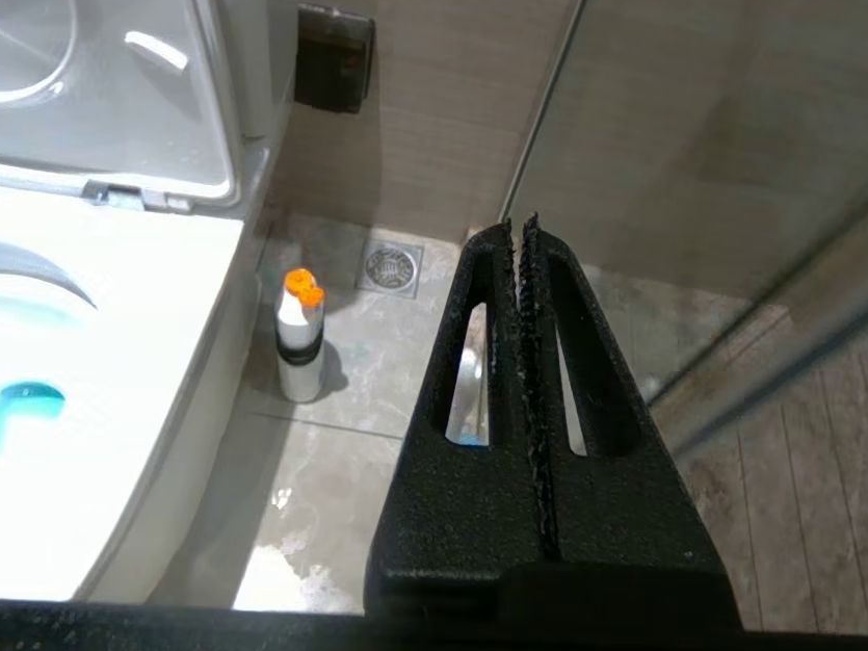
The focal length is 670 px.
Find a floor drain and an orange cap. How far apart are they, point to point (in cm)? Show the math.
Floor drain: at (391, 260), depth ~ 113.8 cm
Orange cap: at (299, 281), depth ~ 77.8 cm
Offset across the image ~ 8.3 cm
Depth offset = 113.8 - 77.8 = 36.0 cm
Straight-line distance = sqrt(offset across the image**2 + depth offset**2) = sqrt(8.3**2 + 36.0**2) = 36.9 cm
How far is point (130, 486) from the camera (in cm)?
49.4
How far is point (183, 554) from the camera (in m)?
0.843
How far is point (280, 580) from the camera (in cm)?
84.5
